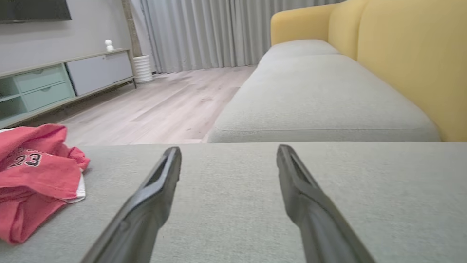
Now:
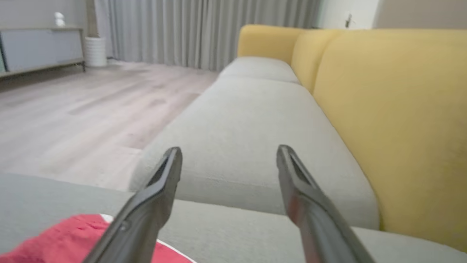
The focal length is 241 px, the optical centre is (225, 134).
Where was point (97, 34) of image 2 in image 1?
[141, 53]
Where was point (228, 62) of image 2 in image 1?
[263, 53]
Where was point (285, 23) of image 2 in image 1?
[315, 4]
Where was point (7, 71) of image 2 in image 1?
[77, 96]
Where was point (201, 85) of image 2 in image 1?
[240, 79]
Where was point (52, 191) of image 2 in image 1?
[160, 143]
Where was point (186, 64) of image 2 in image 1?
[223, 65]
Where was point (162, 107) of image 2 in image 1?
[210, 104]
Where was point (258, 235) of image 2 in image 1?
[328, 147]
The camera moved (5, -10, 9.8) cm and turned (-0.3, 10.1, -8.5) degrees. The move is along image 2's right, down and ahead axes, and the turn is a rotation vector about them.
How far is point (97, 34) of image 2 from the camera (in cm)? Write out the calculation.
Match in image 1: (141, 53)
Lens distortion: small
Without the rotation = (141, 53) rotated by (0.3, -10.1, 8.5) degrees = (104, 29)
Disparity in x = 104 - 97 = 7 px, too small to triangulate
Depth ~ 300.4 cm
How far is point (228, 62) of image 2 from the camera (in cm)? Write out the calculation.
Match in image 1: (263, 53)
Lens distortion: small
Without the rotation = (263, 53) rotated by (0.3, -10.1, 8.5) degrees = (232, 56)
Disparity in y = 56 - 62 = -6 px, too small to triangulate
Depth ~ 343.8 cm
